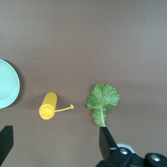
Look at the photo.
Laterally, the yellow squeeze bottle at x=48, y=105 lies away from the gripper tips by 0.042 m left.
The forward distance from the fingertips along the tool axis to the green lettuce leaf at x=103, y=98 is 0.387 m.
To reach the green lettuce leaf at x=103, y=98, the hand has to go right.
The yellow squeeze bottle at x=48, y=105 appears at a camera distance of 0.435 m.
